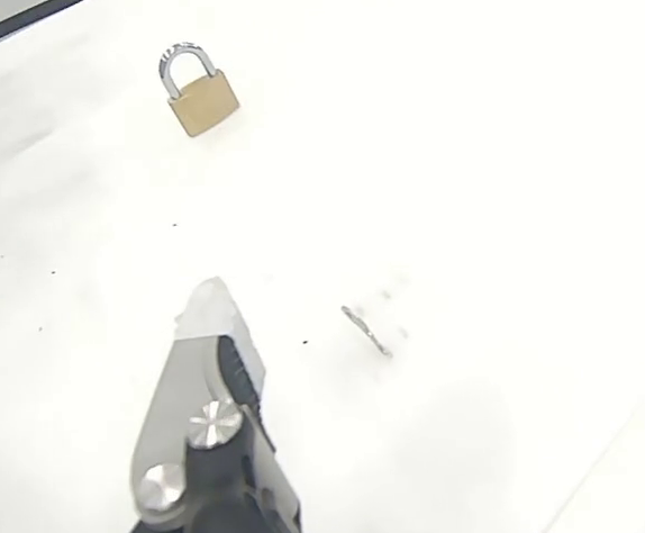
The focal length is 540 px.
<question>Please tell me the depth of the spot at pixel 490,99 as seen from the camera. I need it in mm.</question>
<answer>Approximately 387 mm.</answer>
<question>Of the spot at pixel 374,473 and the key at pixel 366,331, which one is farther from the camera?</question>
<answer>Farther: the key at pixel 366,331</answer>
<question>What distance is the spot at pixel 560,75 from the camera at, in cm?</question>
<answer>The camera is 38.5 cm from the spot at pixel 560,75.</answer>
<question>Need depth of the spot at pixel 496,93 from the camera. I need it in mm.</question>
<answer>It's about 389 mm away.</answer>
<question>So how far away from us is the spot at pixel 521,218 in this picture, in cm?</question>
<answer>Approximately 31.5 cm.</answer>
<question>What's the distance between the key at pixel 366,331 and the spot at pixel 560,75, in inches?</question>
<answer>Around 10.2 in, point to point.</answer>
